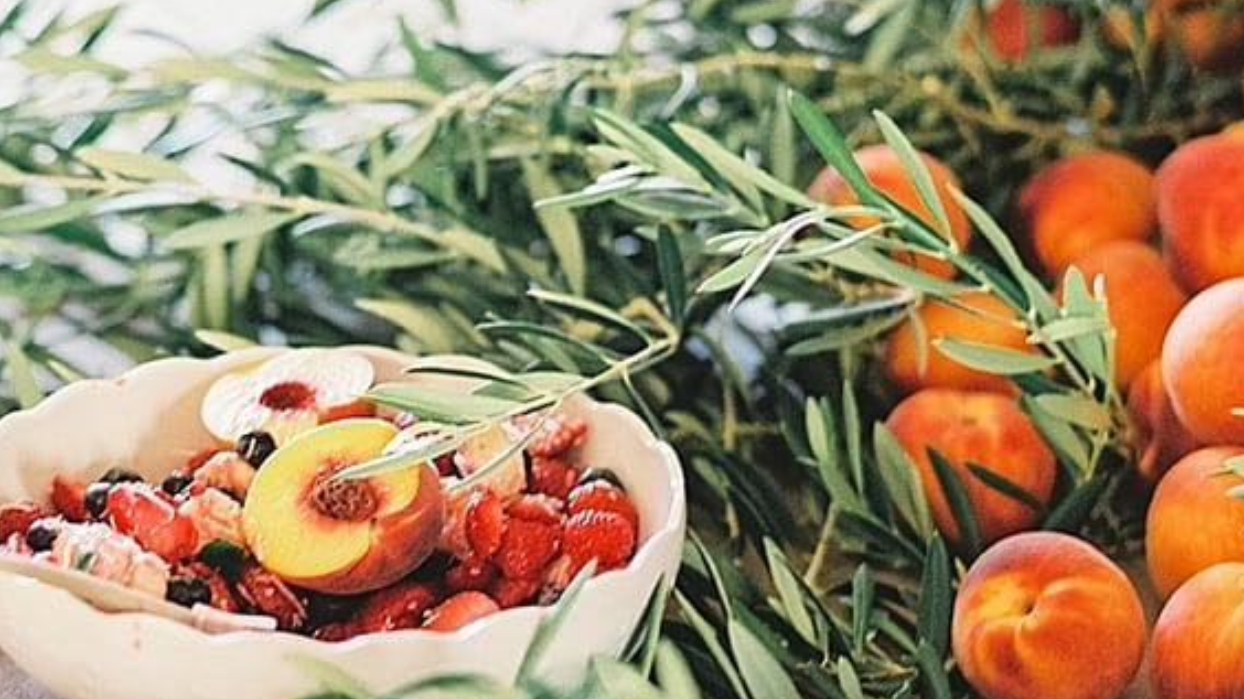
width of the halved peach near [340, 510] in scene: 0.07 meters
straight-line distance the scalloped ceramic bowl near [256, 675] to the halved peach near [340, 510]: 0.08 meters
